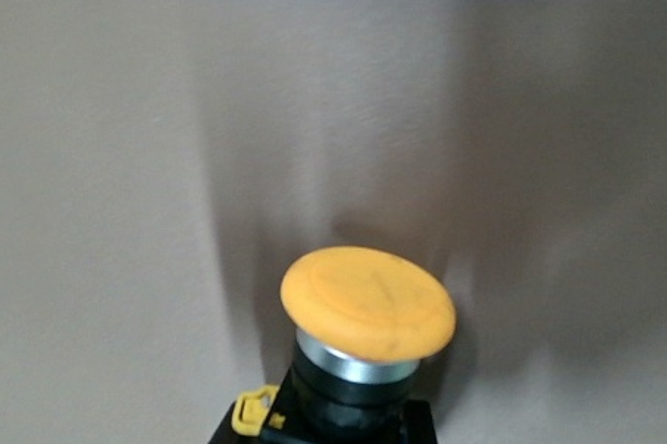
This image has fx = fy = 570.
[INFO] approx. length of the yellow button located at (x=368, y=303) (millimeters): 37
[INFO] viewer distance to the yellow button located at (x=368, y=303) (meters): 0.118
